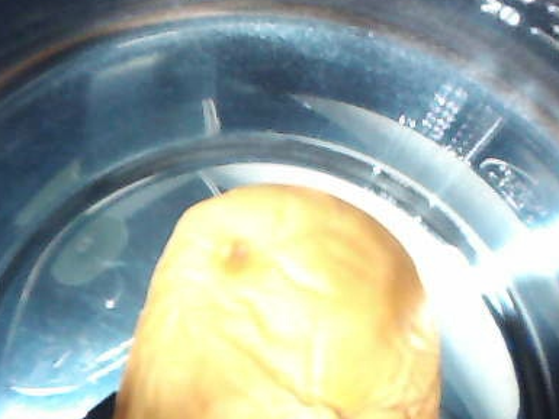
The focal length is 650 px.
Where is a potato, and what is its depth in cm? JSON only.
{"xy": [270, 400], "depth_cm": 8.1}
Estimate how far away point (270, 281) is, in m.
0.085
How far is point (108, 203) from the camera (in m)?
0.154
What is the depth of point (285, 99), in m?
0.143
